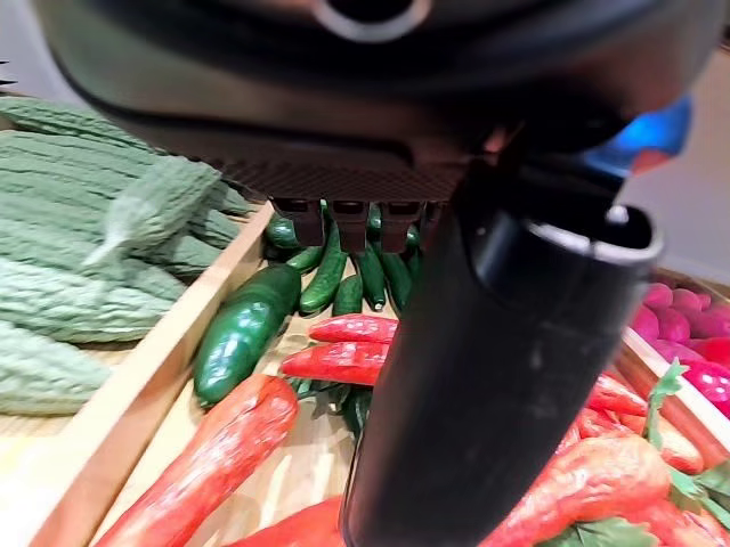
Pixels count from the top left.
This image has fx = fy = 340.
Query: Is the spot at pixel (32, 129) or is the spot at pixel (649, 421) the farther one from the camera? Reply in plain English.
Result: It would be the spot at pixel (32, 129).
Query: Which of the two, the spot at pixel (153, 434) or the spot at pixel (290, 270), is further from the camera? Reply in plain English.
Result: The spot at pixel (290, 270) is more distant.
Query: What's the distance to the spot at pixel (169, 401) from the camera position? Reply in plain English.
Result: Close to 190 mm.
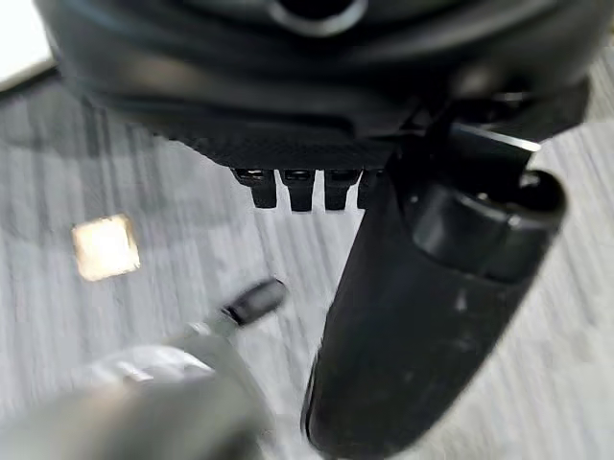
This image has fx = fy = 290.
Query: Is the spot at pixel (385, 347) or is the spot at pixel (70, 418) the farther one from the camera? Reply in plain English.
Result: It would be the spot at pixel (70, 418).
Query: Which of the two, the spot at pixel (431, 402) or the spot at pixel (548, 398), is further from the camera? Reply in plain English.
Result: The spot at pixel (548, 398) is more distant.
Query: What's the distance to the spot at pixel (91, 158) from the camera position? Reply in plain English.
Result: Close to 687 mm.
